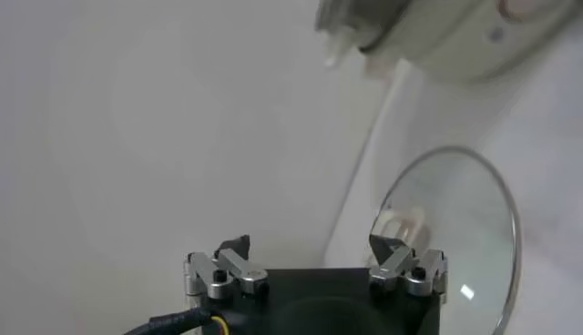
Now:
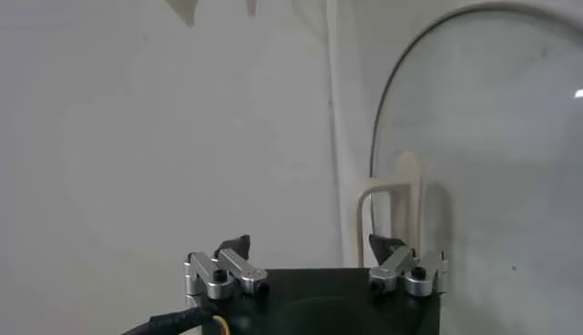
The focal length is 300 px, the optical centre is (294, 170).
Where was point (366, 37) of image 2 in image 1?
[423, 114]
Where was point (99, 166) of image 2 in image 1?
[186, 102]
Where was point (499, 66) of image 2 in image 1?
[483, 191]
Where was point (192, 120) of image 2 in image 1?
[268, 99]
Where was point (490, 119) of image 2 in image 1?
[468, 211]
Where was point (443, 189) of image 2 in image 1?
[429, 230]
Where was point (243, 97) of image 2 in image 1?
[312, 99]
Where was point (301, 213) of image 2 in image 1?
[314, 198]
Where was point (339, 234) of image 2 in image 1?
[334, 224]
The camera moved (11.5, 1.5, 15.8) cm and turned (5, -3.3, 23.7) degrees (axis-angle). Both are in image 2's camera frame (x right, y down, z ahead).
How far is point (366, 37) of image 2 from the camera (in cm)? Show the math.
Match in image 1: (423, 114)
Lens distortion: small
Corrected for the turn = (423, 114) rotated by (-5, 3.3, -23.7) degrees = (412, 88)
Disparity in y = 88 − 37 = 51 px
Pixels from centre = 88 − 170 = -82 px
Depth = (focal length × move down − pixels from centre × move ahead) ÷ disparity = (300 × 1.5 − (-82) × 15.8) ÷ 51 = (450 − (-1295.6)) ÷ 51 = 1745.6 ÷ 51 = 34.2 cm
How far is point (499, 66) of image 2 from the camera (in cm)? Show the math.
Match in image 1: (483, 191)
Lens distortion: small
Corrected for the turn = (483, 191) rotated by (-5, 3.3, -23.7) degrees = (505, 133)
Disparity in y = 133 − 66 = 67 px
Pixels from centre = 133 − 170 = -37 px
Depth = (focal length × move down − pixels from centre × move ahead) ÷ disparity = (300 × 1.5 − (-37) × 15.8) ÷ 67 = (450 − (-584.6)) ÷ 67 = 1034.6 ÷ 67 = 15.4 cm
